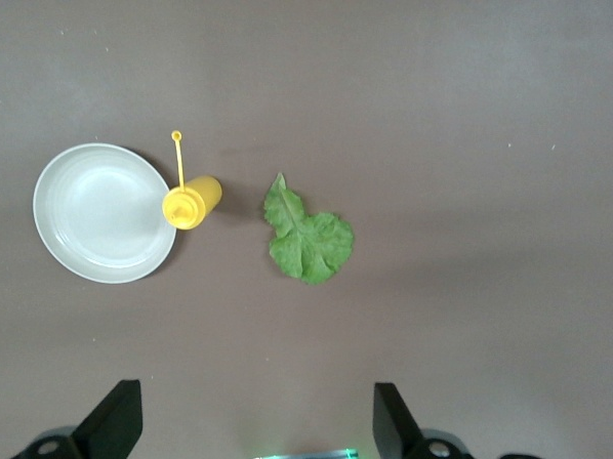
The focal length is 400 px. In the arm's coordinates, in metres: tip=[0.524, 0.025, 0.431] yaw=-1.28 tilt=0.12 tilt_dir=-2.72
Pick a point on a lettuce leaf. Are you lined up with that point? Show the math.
Lettuce leaf: pixel (307, 239)
Going straight down, the gripper lands at: (272, 220)
Offset right in the image ≈ 0.051 m
Offset up in the image ≈ -0.030 m
Image right, in the arm's axes = (cos(yaw), sin(yaw)) = (cos(-1.28), sin(-1.28)) = (0.287, -0.958)
Image up, in the arm's axes = (-sin(yaw), cos(yaw)) = (0.958, 0.287)
Move = offset right * image right + offset up * image up = 0.051 * (0.287, -0.958) + (-0.030) * (0.958, 0.287) = (-0.014, -0.057) m
Goal = tip + move = (0.524, 0.025) + (-0.014, -0.057) = (0.510, -0.032) m
Length of the move = sqrt((-0.014)^2 + (-0.057)^2) = 0.059 m
Lined up (within 0.02 m)? 0.059 >= 0.02, so no
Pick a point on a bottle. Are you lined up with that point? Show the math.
Bottle: pixel (190, 201)
Going straight down, the gripper lands at: (272, 220)
Offset right in the image ≈ -0.083 m
Offset up in the image ≈ 0.047 m
Image right, in the arm's axes = (cos(yaw), sin(yaw)) = (cos(-1.28), sin(-1.28)) = (0.287, -0.958)
Image up, in the arm's axes = (-sin(yaw), cos(yaw)) = (0.958, 0.287)
Move = offset right * image right + offset up * image up = -0.083 * (0.287, -0.958) + 0.047 * (0.958, 0.287) = (0.021, 0.093) m
Goal = tip + move = (0.524, 0.025) + (0.021, 0.093) = (0.545, 0.118) m
Length of the move = sqrt(0.021^2 + 0.093^2) = 0.095 m
Lined up (within 0.02 m)? 0.095 >= 0.02, so no
